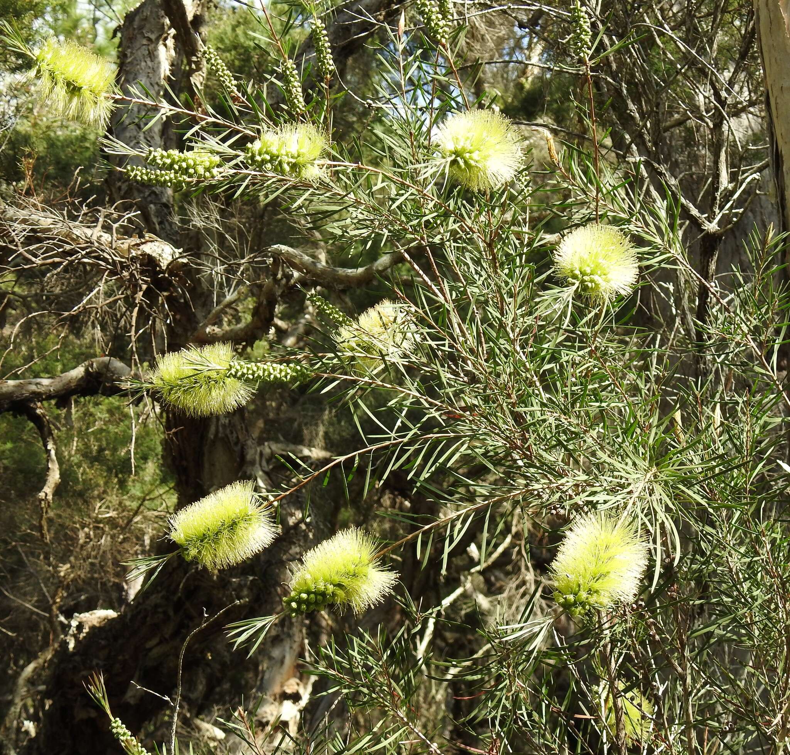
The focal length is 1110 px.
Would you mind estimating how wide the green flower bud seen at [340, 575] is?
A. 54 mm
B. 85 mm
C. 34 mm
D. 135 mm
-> A
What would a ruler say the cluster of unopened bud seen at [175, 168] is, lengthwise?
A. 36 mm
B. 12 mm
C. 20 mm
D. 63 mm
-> D
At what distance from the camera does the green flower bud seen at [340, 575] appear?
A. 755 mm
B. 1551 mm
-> A
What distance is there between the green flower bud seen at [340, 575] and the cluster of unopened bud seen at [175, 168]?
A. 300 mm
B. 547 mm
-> A
